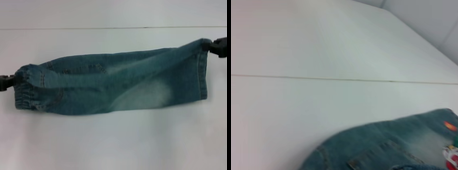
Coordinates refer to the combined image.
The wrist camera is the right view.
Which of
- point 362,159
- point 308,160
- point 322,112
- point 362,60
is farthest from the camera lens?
point 362,60

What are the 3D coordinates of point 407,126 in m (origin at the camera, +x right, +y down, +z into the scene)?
(0.118, 0.079, 0.471)

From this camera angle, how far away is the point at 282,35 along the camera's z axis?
0.58 metres

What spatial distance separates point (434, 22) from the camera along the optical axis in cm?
109.0

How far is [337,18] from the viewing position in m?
0.85

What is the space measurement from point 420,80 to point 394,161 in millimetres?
384

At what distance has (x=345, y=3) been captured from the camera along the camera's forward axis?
105.8 centimetres

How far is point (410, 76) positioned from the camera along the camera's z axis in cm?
69.8

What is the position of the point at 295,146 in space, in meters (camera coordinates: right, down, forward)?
(-0.066, 0.083, 0.330)

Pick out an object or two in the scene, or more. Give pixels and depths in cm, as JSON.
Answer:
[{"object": "back pocket", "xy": [379, 163], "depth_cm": 35.6}]

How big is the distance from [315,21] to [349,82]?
11.77 inches

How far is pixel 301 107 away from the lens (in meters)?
0.40

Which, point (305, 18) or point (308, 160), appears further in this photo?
point (305, 18)

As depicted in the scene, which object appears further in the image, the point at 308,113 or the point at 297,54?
the point at 297,54

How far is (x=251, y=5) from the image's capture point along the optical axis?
640 millimetres

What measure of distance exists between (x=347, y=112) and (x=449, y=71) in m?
0.58

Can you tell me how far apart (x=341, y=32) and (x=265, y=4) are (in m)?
0.23

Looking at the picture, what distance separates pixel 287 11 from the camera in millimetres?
708
